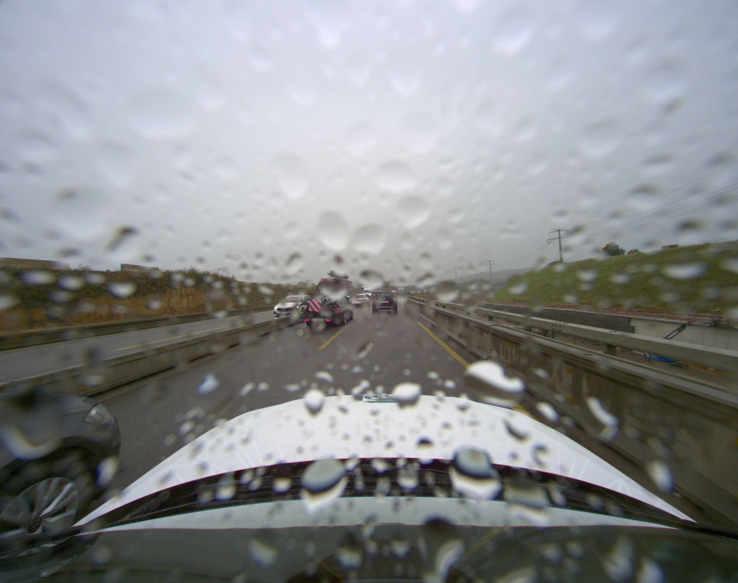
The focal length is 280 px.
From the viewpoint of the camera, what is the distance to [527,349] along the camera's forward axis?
4121 millimetres

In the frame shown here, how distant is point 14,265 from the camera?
62.8 feet

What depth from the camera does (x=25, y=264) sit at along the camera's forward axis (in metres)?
19.5

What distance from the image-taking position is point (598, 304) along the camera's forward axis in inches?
2268

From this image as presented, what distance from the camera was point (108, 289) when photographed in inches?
846

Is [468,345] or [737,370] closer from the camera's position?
[468,345]

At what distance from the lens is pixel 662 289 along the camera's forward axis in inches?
1847

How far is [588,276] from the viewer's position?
7758 cm

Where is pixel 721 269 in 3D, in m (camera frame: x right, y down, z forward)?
(52.03, -3.03, 41.36)

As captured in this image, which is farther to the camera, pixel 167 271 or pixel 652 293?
pixel 652 293

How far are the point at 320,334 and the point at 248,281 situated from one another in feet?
114

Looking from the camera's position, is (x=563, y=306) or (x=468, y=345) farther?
(x=563, y=306)

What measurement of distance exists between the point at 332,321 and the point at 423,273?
68.9ft

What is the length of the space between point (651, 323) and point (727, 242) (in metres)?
27.4

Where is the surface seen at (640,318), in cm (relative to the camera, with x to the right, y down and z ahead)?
(4173, 441, 4327)

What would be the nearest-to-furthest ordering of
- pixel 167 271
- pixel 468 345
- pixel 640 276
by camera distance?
pixel 468 345 → pixel 167 271 → pixel 640 276

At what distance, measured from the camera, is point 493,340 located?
5293mm

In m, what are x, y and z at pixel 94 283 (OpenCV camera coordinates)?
(-21.48, -0.49, 21.22)

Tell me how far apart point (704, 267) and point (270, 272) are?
6615 centimetres

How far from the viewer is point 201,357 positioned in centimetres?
694

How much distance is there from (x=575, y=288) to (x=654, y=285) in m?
26.6

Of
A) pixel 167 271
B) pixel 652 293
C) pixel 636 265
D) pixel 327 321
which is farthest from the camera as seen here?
pixel 636 265

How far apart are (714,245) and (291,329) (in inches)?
3089
